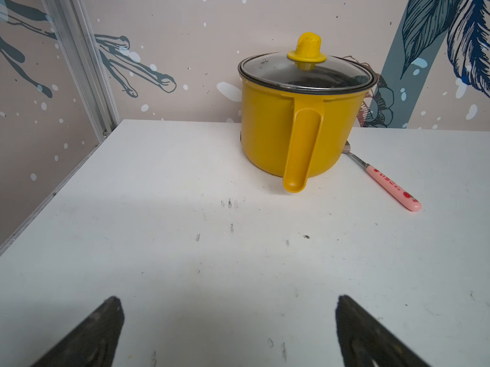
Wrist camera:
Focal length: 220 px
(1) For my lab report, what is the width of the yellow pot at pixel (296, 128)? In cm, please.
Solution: 16.0
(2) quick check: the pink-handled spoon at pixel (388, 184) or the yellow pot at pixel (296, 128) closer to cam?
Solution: yellow pot
